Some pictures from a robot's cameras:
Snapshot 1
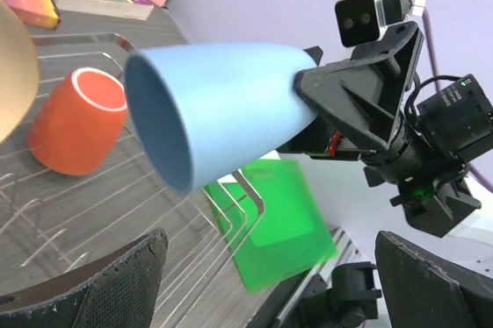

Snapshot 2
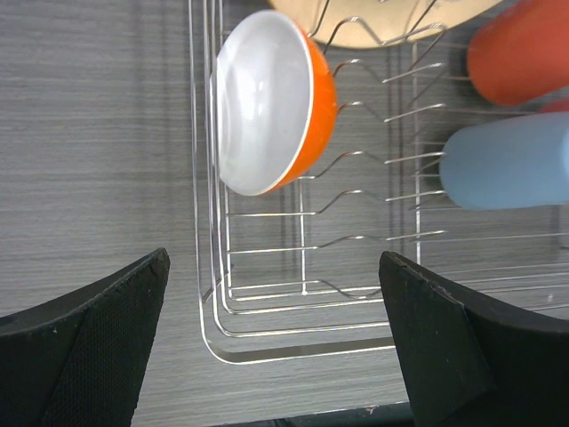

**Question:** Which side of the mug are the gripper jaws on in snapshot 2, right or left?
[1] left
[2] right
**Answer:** 1

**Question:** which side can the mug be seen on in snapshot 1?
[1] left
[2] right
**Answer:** 1

